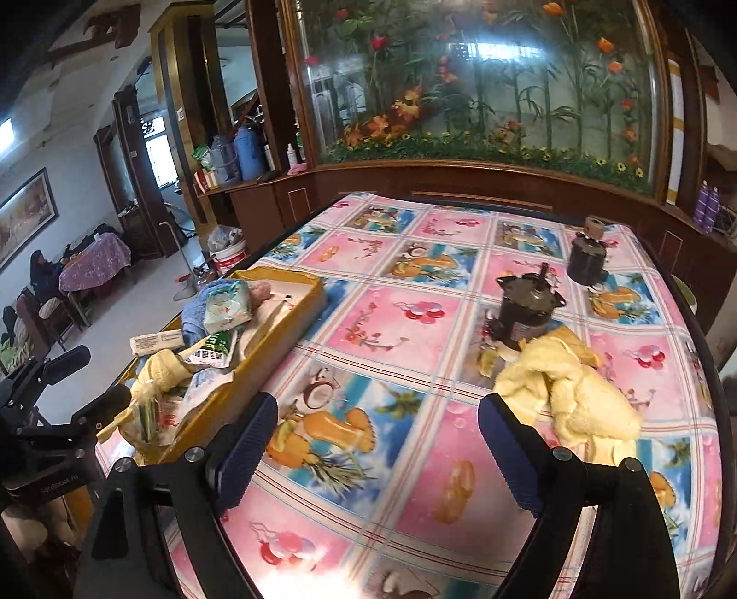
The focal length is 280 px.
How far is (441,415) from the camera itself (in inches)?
9.13

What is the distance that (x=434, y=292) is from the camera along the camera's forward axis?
0.36 meters

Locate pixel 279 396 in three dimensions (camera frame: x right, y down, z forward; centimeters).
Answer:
(-9.8, 8.0, 27.0)

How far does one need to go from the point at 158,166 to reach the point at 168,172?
8.86 inches

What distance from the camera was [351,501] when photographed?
184mm

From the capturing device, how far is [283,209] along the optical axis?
1.48m

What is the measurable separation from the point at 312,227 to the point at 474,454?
20.18 inches

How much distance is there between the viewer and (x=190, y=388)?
0.23 meters

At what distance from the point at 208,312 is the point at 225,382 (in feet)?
0.33

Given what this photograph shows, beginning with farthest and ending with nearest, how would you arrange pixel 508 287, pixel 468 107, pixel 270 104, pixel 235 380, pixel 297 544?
pixel 270 104, pixel 468 107, pixel 508 287, pixel 235 380, pixel 297 544

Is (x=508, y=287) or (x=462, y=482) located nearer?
(x=462, y=482)

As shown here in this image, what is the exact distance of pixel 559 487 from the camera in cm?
5.3

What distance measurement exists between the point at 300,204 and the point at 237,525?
5.234 feet

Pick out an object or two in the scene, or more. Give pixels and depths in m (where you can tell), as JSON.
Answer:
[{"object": "table", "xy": [415, 323], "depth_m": 0.326}, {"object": "glass flower cabinet", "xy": [479, 79]}, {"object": "dark motor", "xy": [525, 309], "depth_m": 0.241}, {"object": "loose yellow towel", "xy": [571, 396], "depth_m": 0.177}]

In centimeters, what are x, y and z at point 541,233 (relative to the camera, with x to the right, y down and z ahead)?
(32.2, -16.2, 46.5)

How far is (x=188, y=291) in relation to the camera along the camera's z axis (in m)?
2.01

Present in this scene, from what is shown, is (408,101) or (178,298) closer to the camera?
(408,101)

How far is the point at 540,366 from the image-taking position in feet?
0.63
